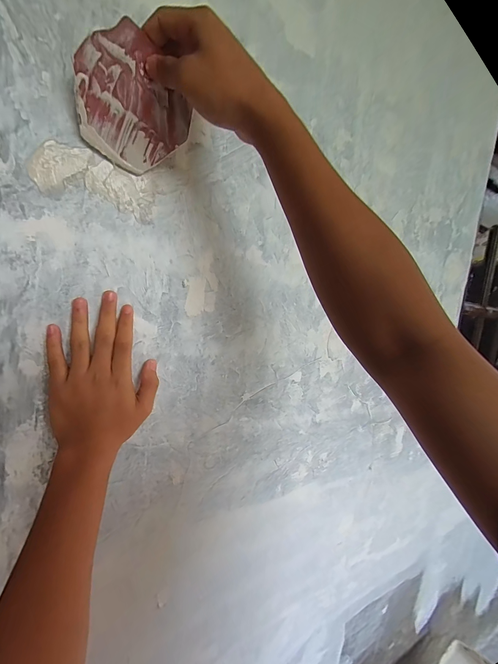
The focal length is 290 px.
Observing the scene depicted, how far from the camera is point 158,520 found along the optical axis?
394mm

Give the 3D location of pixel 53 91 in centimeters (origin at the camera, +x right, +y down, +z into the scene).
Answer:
(-17.8, -22.0, 26.1)

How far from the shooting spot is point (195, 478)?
16.19 inches

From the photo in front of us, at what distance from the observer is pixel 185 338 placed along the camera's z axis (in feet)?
1.205

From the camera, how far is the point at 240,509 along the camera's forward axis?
1.515 feet

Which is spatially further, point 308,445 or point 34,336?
point 308,445

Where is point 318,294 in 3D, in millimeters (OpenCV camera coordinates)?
(64, -34, 262)

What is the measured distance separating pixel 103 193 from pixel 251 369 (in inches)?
11.16

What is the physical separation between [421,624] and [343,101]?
140.5 centimetres

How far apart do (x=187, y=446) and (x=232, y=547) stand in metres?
0.219

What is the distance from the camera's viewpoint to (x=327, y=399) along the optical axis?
1.696 feet

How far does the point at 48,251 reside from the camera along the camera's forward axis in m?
0.283

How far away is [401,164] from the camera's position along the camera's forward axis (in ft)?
1.653

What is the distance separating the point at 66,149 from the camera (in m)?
0.274

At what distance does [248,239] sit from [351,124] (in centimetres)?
24.9

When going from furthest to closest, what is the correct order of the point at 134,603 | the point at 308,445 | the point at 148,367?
the point at 308,445 > the point at 134,603 > the point at 148,367

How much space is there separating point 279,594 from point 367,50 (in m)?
0.924

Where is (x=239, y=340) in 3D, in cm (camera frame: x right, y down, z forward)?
(-1.3, 1.2, 40.6)

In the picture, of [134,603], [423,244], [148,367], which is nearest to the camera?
[148,367]

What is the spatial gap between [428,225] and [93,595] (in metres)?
0.801

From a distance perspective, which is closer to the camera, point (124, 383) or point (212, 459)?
point (124, 383)

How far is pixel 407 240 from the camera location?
554 millimetres
